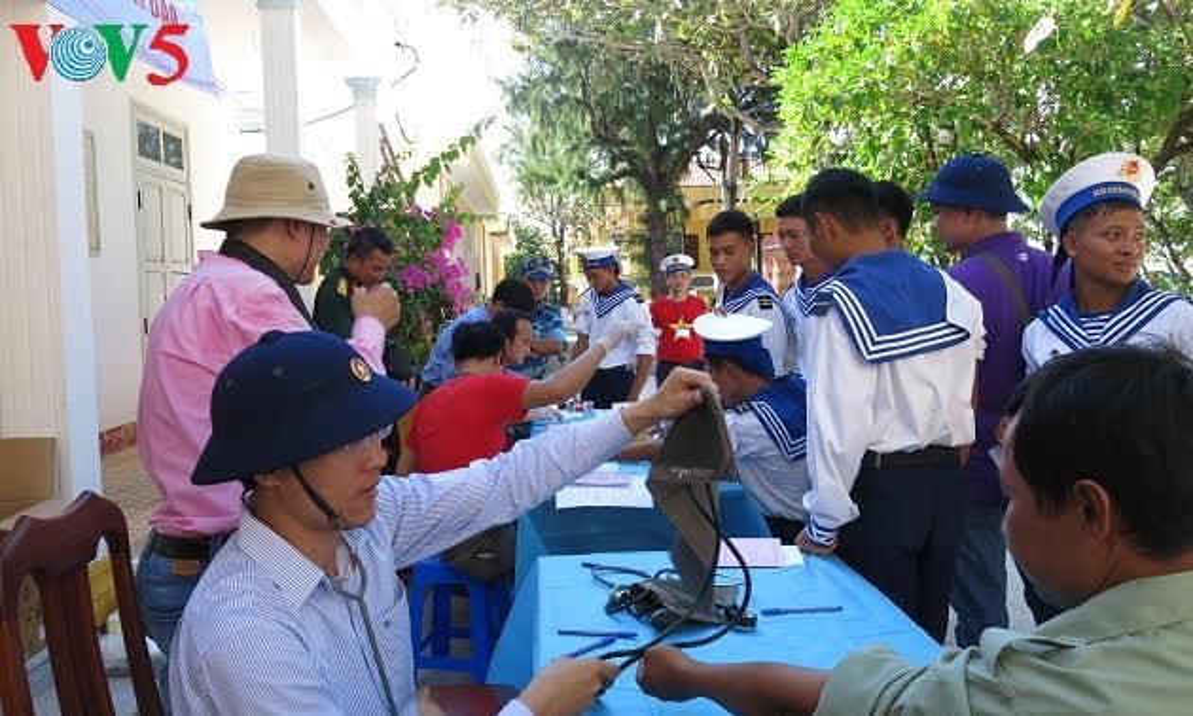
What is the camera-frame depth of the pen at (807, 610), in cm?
209.2
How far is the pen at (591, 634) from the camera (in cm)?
196.6
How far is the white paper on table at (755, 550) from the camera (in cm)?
245.7
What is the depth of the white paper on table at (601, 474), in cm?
353.1
